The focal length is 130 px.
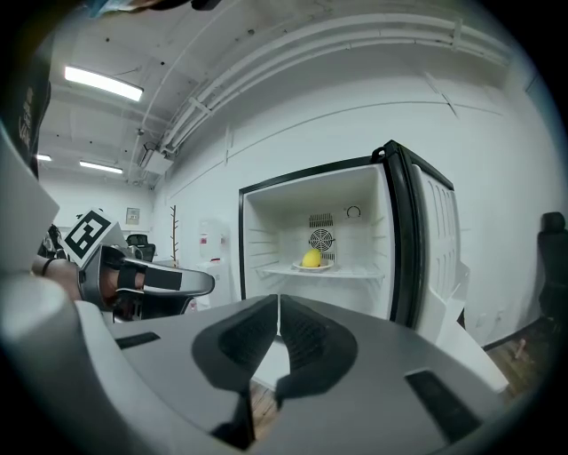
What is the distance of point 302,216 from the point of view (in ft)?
1.726

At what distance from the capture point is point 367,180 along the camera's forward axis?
275 mm

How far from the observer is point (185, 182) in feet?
7.068

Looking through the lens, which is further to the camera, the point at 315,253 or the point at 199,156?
the point at 199,156

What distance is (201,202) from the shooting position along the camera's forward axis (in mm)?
1739

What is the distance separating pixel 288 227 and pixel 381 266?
362 mm

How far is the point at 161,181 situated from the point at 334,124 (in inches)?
186.78

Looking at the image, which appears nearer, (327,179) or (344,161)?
(344,161)

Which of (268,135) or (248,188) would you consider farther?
(268,135)

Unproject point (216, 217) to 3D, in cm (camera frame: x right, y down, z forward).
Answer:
(-74.1, -13.6, 151.2)

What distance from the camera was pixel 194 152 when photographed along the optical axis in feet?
7.004

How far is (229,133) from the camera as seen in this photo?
1.616 m

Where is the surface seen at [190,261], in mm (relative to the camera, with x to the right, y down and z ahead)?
(-1345, 500, 1789)

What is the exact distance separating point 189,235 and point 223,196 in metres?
0.945

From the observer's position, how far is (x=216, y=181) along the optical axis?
1598mm

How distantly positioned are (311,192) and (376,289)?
327 mm

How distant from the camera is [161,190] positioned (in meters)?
3.057
